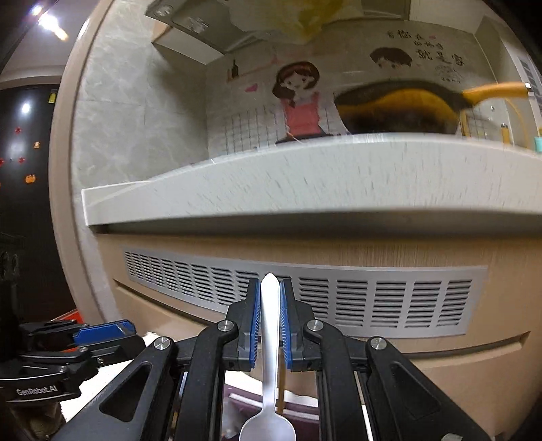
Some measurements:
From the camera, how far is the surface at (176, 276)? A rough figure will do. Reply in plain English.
Relative to the camera, the surface at (176, 276) sits at a depth of 29 centimeters.
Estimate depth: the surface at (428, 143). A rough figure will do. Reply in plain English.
The depth at the surface at (428, 143) is 11 centimeters.
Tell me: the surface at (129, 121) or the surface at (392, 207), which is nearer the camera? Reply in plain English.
Of the surface at (129, 121) and the surface at (392, 207), nearest the camera position is the surface at (392, 207).
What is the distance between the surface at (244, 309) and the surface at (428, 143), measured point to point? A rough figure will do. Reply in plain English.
The vector from the surface at (244, 309) to the surface at (428, 143) has a length of 16 centimeters.
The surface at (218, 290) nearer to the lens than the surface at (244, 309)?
no
